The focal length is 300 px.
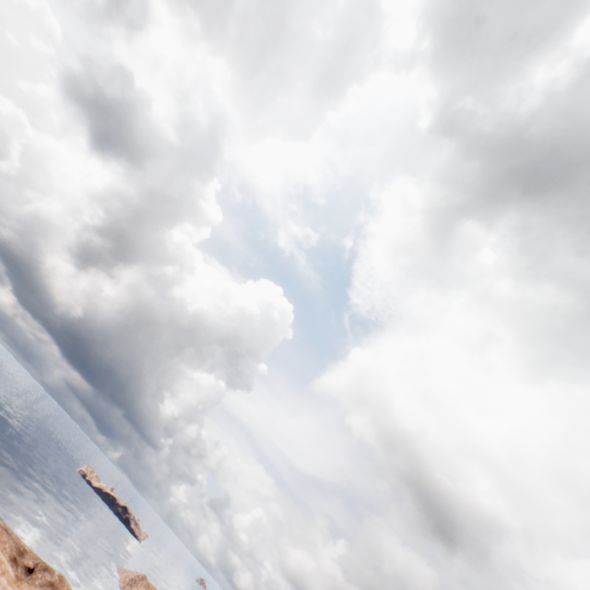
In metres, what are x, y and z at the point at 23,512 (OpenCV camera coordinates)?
(-59.82, 47.84, 65.00)

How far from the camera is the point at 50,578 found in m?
34.6

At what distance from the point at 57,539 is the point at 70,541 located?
746 centimetres

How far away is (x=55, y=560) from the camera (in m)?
61.1

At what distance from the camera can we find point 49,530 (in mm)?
69000

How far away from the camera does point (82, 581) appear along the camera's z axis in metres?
64.4

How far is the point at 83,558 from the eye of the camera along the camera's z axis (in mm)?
73625

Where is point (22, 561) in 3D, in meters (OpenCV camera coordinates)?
(-30.04, 29.43, 32.53)

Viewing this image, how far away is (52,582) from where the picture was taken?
34.5 metres

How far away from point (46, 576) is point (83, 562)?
178ft

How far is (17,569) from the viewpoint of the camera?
30.8m

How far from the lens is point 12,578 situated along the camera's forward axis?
2623cm

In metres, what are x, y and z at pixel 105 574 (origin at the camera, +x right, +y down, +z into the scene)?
(-49.85, 73.62, 77.62)

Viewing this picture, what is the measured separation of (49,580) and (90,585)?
4834 cm

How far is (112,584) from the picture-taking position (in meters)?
76.3
